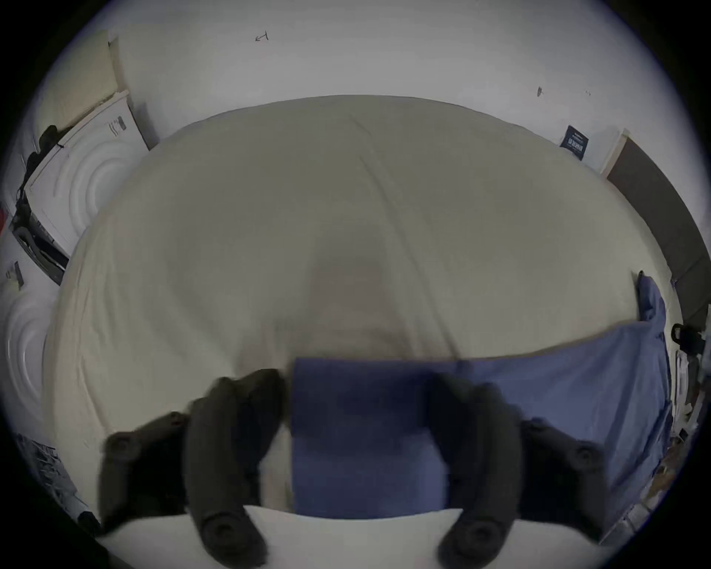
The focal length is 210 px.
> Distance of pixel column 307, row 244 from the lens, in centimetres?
Pixel column 307, row 244 sits about 15.2 centimetres away.
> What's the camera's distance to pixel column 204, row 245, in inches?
Around 6.2 inches.
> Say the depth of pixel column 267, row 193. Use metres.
0.188 metres or so.
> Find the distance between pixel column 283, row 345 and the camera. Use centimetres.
Maybe 11.7 centimetres.
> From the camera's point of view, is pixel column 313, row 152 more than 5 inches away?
Yes
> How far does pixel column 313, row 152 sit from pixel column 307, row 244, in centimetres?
Roughly 16.3 centimetres.
